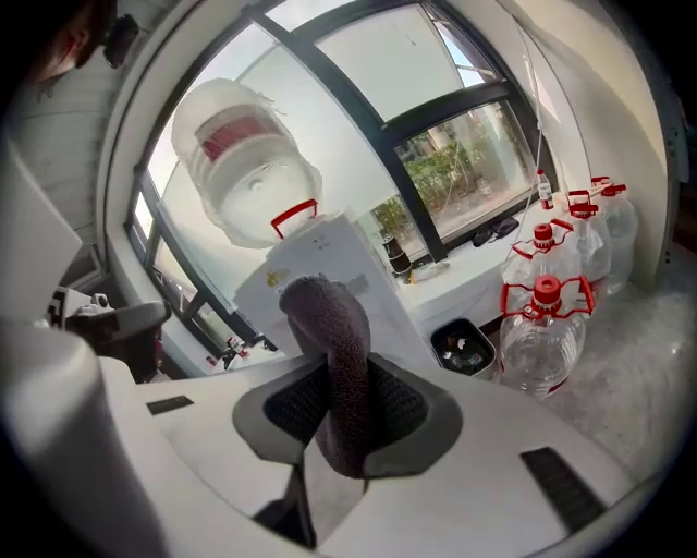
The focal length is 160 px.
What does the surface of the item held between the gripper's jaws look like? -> fuzzy, like towelling
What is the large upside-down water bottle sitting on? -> a white water dispenser
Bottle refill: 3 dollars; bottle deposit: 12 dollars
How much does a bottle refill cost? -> 3 dollars
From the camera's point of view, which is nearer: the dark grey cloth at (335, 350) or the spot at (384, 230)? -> the dark grey cloth at (335, 350)
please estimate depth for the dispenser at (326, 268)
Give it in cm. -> 26.7 centimetres
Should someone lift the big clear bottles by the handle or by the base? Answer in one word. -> handle
